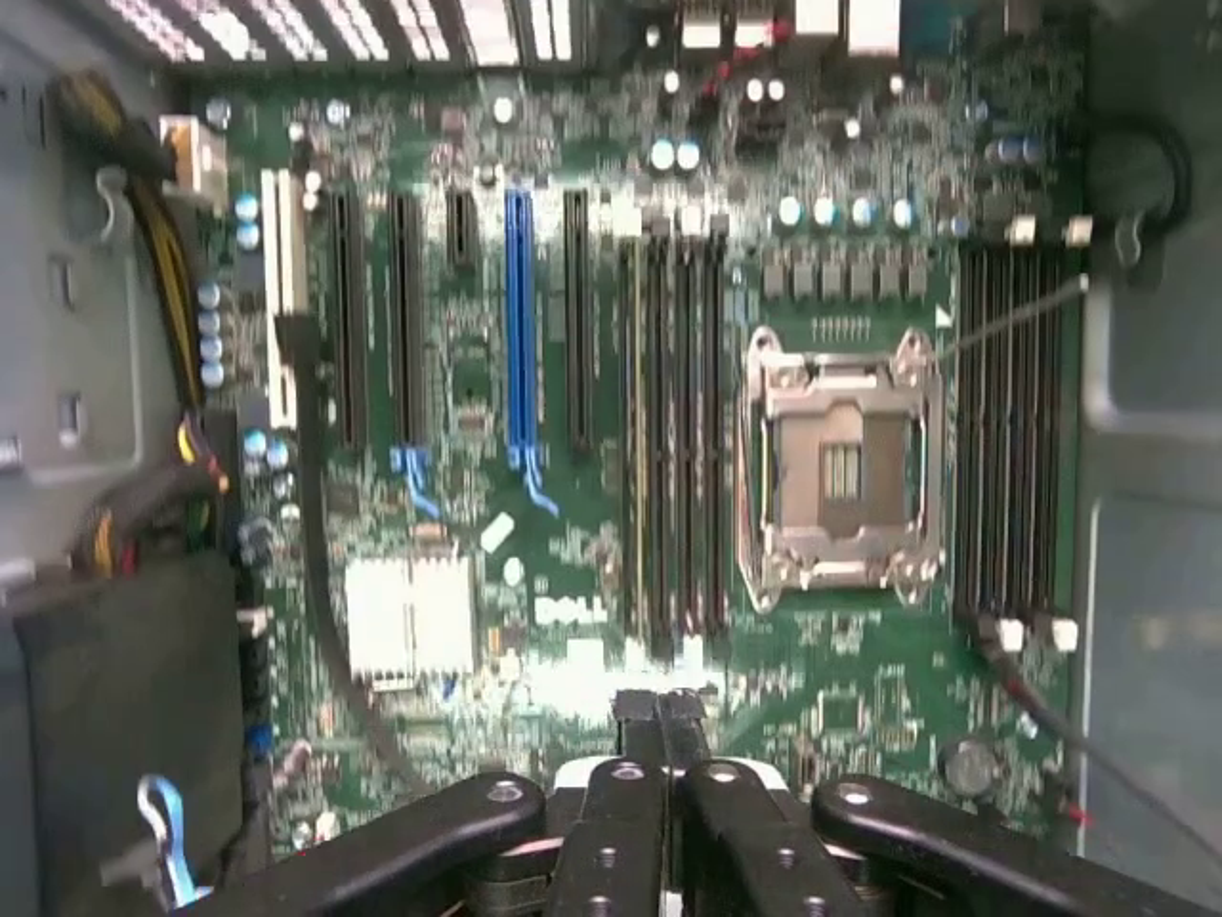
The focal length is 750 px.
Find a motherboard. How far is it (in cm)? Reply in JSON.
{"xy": [663, 430], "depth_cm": 27.3}
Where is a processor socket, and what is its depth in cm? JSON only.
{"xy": [837, 488], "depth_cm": 27.6}
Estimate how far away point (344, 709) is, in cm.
28.0
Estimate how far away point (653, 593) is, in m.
0.276
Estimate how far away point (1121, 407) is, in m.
0.266
